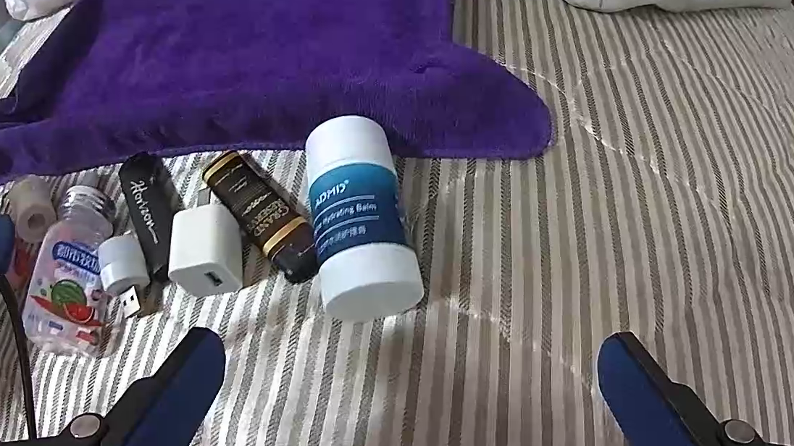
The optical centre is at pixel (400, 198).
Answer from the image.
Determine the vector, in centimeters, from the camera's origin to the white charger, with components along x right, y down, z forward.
(-7.9, 1.8, 15.8)

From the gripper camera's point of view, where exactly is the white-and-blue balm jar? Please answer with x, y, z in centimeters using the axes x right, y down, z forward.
(-1.6, 0.6, 15.0)

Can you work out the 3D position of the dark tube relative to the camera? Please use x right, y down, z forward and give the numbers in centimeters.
(-6.2, 0.5, 18.3)

